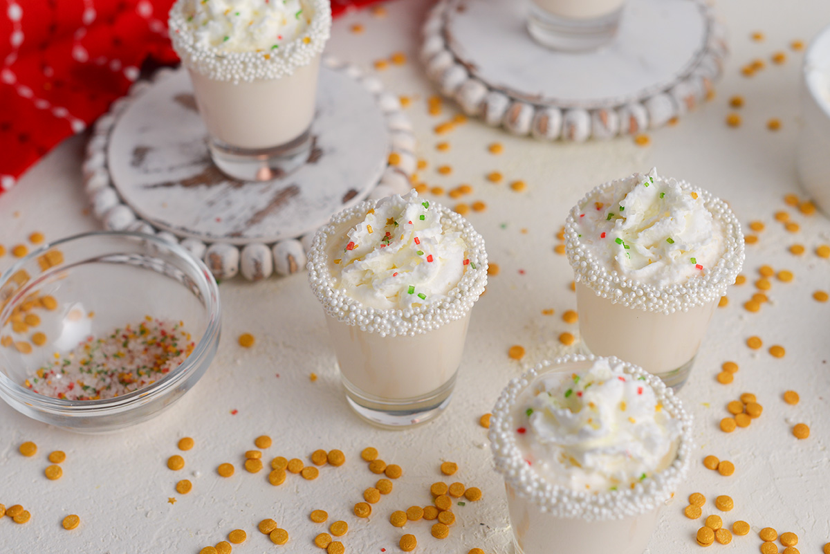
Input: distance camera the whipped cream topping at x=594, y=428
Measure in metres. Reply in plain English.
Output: 0.340 m, roughly.
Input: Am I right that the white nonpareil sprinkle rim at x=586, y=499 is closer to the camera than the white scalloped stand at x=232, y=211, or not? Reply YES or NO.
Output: YES
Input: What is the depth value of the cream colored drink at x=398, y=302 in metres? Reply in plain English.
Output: The cream colored drink at x=398, y=302 sits about 0.373 m away.
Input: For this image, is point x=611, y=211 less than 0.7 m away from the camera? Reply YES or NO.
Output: YES
